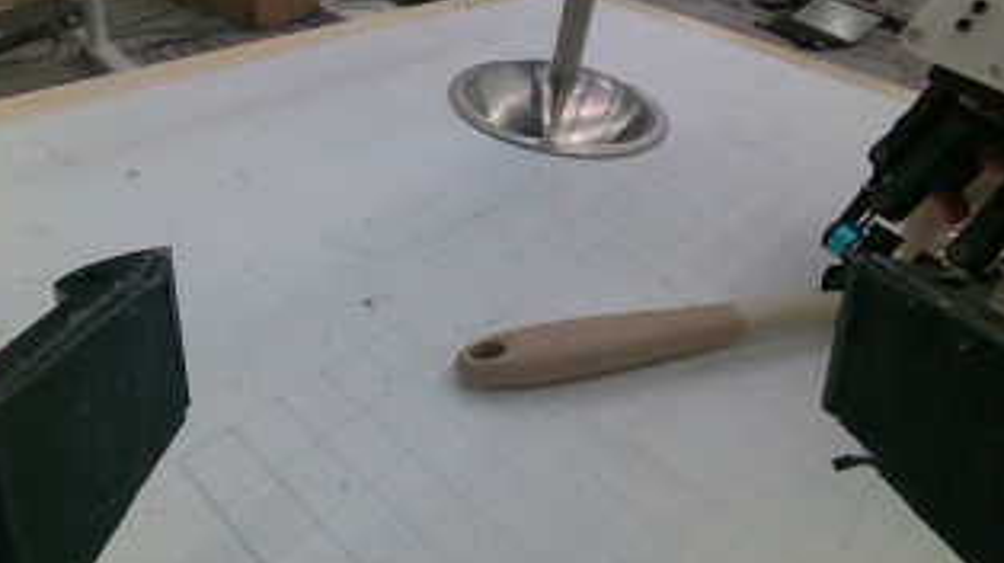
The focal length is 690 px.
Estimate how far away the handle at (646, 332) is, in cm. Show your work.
True size: about 2.0 cm
Edges: (644, 311), (651, 362)
Size in pixels = sqrt((651 - 644)^2 + (362 - 311)^2) = 51 px
Distance from the camera = focal length * true size / size in pixels = 690 * 2.0 / 51 = 27.1 cm
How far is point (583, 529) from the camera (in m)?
0.212
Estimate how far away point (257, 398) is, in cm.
24.1
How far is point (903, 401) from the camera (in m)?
0.080
